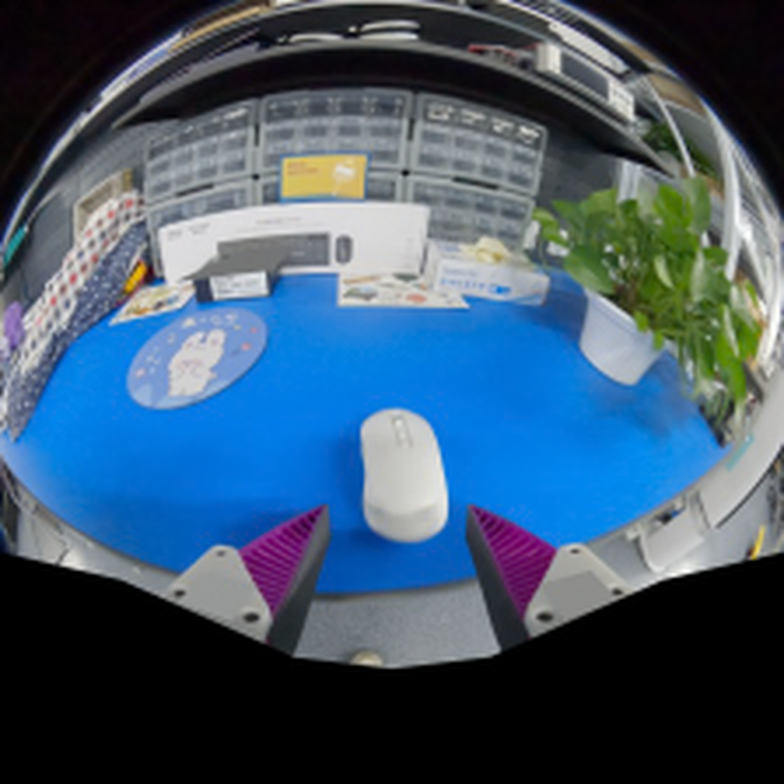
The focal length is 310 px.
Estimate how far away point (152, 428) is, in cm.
24.3
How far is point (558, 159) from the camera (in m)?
0.538
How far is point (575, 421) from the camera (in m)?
0.303
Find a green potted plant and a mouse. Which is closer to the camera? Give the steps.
Green potted plant: pixel (645, 299), depth ≈ 29.0 cm
Mouse: pixel (407, 498), depth ≈ 19.1 cm
Depths: 19.1 < 29.0
Answer: mouse
